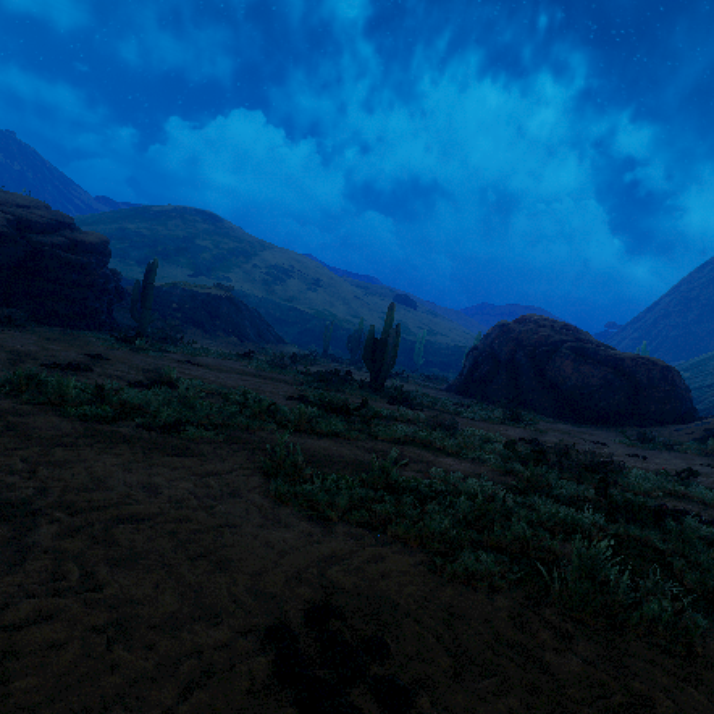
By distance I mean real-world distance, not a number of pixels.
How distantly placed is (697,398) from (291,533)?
155 ft

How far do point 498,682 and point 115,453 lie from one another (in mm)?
4142

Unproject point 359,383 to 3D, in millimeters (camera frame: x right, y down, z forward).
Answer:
(160, 949, 17370)

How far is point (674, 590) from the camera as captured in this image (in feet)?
11.6

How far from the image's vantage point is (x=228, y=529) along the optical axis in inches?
146

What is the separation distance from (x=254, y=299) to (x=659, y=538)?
209ft

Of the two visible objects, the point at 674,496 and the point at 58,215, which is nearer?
the point at 674,496

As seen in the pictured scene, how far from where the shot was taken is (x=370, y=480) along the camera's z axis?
5.45m

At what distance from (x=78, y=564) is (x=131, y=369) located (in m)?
9.33

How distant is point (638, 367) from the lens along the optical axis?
20203mm

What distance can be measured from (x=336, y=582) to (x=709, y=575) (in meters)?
3.33

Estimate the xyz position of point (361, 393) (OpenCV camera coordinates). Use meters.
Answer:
(0.18, 1.10, 14.97)

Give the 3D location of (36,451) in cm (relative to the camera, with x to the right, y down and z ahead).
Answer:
(-278, 85, 483)

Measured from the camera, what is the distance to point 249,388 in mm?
12034

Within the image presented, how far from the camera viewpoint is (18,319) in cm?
1669

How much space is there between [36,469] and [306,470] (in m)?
2.29

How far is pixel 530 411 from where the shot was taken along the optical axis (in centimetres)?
2121

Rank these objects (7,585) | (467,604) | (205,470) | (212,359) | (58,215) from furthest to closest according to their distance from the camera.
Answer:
(58,215)
(212,359)
(205,470)
(467,604)
(7,585)

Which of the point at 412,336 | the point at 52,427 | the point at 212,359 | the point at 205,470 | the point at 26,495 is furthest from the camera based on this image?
the point at 412,336

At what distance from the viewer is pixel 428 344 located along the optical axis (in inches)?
2772

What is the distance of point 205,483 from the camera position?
4690mm

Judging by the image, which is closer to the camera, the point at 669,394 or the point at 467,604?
the point at 467,604
